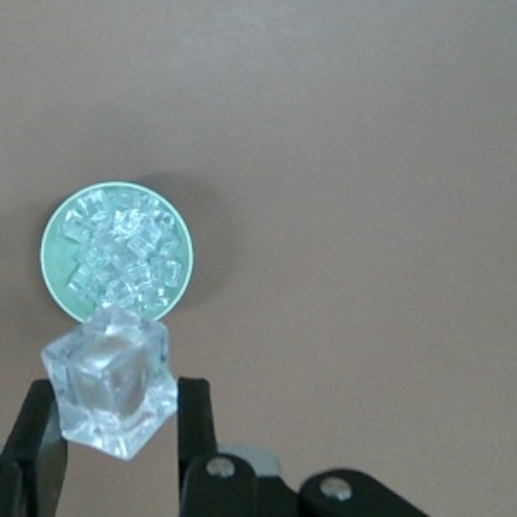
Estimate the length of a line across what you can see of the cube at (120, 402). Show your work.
Actual span: about 3.4 cm
Edges: (96, 314), (135, 454)
Apparent span = sqrt((135 - 96)^2 + (454 - 314)^2) = 145 px
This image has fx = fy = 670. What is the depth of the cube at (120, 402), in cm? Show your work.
Distance = focal length * actual span / apparent span = 670 * 3.4 / 145 = 15.7 cm
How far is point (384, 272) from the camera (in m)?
0.641
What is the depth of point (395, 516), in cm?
10.1
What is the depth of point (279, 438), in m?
0.662
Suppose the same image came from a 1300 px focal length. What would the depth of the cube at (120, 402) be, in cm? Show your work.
Distance = focal length * actual span / apparent span = 1300 * 3.4 / 145 = 30.5 cm
